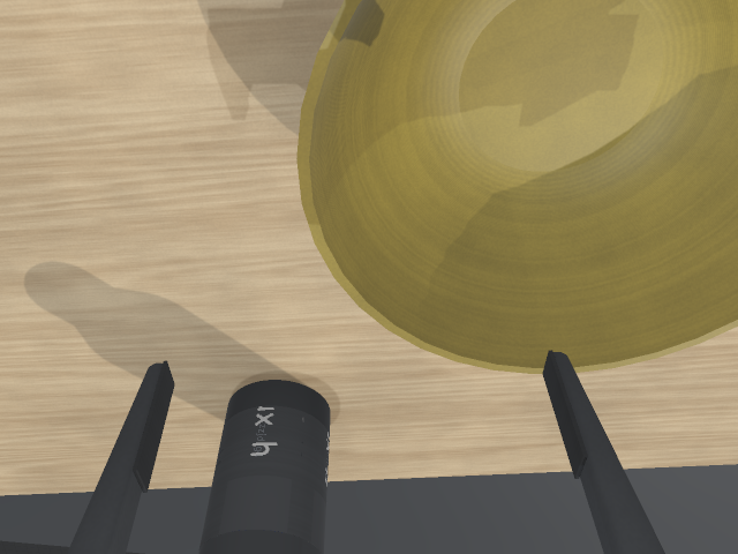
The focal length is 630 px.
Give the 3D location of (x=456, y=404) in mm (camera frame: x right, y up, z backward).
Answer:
(43, -62, -308)

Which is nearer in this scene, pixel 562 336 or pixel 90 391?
pixel 562 336

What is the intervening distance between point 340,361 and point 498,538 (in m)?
0.20

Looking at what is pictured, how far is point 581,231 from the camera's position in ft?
0.72

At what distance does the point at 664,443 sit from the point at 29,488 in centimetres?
35.2

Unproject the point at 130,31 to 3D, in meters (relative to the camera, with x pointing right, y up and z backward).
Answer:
(-0.071, 0.073, -0.187)

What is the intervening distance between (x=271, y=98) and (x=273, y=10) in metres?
0.03

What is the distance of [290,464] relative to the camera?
0.865 feet

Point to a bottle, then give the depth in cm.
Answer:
[270, 472], 25.8 cm

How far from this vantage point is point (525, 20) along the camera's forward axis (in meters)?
0.18

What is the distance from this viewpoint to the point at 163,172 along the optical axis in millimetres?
219

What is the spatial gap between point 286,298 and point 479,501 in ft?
0.64

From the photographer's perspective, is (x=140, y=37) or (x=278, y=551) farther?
(x=278, y=551)

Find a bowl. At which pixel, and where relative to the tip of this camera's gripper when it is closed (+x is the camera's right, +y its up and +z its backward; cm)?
(529, 174), offset (5.7, 5.5, -7.3)

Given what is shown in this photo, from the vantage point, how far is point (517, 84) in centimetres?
19.4

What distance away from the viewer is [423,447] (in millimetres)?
332

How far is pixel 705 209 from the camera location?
0.20 meters

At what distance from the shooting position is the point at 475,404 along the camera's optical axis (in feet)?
1.01

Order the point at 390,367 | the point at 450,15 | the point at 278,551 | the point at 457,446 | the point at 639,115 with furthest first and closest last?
the point at 457,446, the point at 390,367, the point at 278,551, the point at 639,115, the point at 450,15
